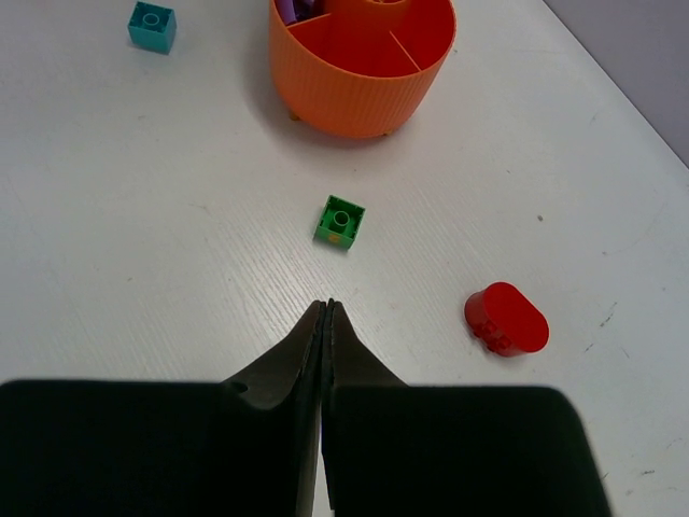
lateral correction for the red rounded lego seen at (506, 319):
right
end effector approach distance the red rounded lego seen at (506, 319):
10 centimeters
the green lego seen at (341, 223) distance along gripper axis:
17 centimeters
